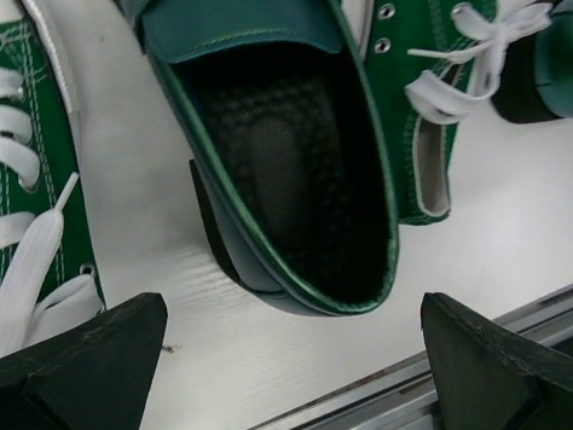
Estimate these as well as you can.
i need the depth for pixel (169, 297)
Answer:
10.3 in
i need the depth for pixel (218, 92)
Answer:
8.9 in
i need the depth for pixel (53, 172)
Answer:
7.7 in
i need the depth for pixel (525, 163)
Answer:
13.7 in
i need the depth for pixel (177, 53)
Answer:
6.6 in
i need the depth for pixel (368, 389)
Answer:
12.5 in
